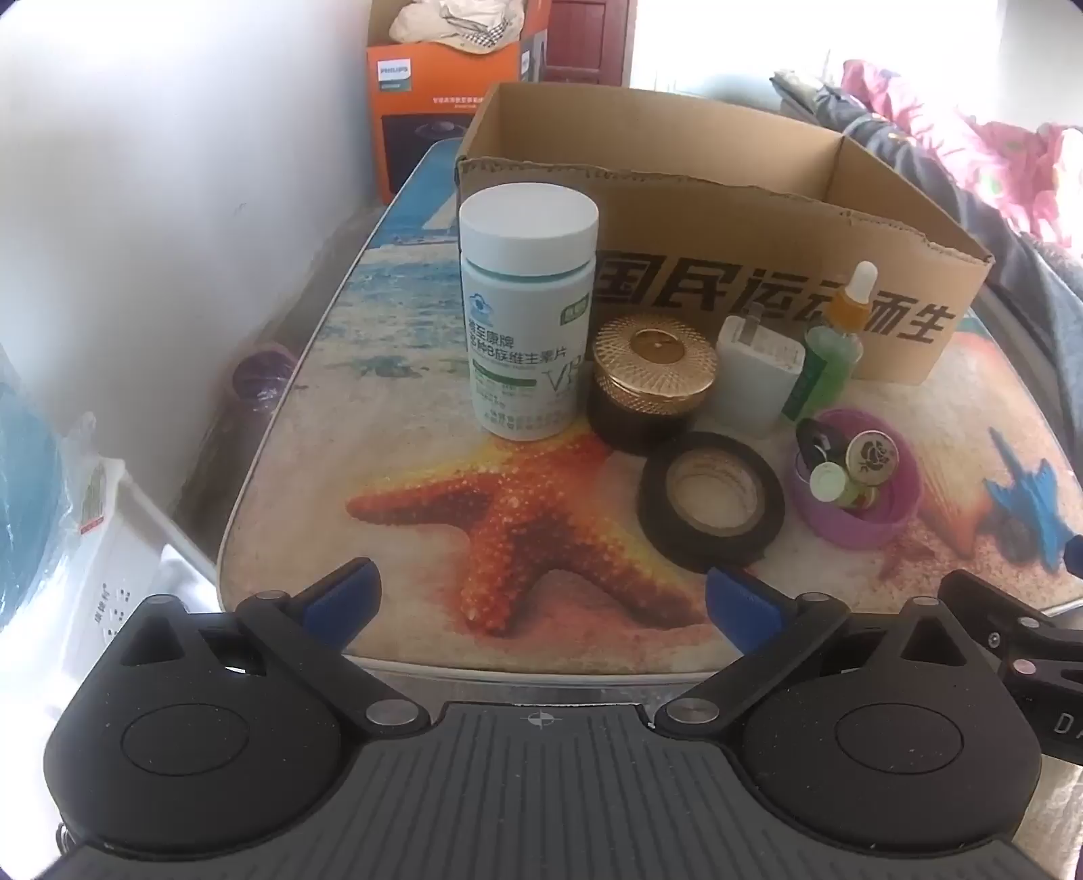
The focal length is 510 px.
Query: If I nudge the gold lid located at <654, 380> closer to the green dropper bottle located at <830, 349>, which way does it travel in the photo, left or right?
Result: right
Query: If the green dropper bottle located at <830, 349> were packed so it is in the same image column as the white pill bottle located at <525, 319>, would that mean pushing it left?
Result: yes
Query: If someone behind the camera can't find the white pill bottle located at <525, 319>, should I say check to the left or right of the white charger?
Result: left
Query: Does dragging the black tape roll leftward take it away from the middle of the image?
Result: no
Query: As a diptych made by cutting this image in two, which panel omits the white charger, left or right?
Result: left
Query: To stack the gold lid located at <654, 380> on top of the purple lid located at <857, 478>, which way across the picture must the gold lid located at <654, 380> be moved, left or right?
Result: right
